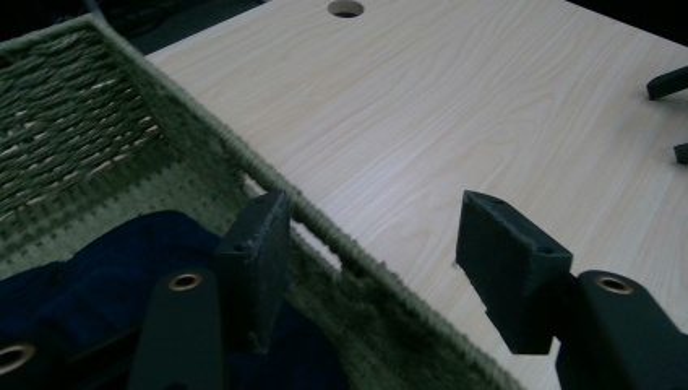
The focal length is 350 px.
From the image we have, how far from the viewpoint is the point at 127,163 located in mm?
296

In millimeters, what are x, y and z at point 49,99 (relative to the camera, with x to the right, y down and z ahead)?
(-196, -63, 233)

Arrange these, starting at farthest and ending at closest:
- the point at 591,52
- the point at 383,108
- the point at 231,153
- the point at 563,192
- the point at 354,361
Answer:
the point at 591,52 > the point at 383,108 > the point at 563,192 > the point at 354,361 > the point at 231,153

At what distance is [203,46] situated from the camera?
40.9 centimetres

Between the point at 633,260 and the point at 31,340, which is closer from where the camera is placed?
the point at 31,340

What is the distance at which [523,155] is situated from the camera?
329 mm

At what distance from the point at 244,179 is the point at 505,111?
290 millimetres

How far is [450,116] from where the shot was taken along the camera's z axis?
355 mm

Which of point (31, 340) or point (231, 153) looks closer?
point (31, 340)

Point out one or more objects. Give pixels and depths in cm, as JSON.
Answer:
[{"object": "table", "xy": [487, 104], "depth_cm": 36.7}, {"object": "blue cloth", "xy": [98, 275], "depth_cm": 18.9}]

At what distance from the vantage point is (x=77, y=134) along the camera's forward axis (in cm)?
25.8

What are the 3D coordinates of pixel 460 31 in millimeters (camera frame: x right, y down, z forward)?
(150, -207, 445)

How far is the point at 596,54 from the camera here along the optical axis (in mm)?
429

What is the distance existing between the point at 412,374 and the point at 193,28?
1828 mm

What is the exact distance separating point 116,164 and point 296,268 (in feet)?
0.620

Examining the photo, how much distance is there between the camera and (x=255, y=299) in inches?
2.83

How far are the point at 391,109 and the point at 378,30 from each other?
0.146 metres

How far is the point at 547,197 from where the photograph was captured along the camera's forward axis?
30.2 cm
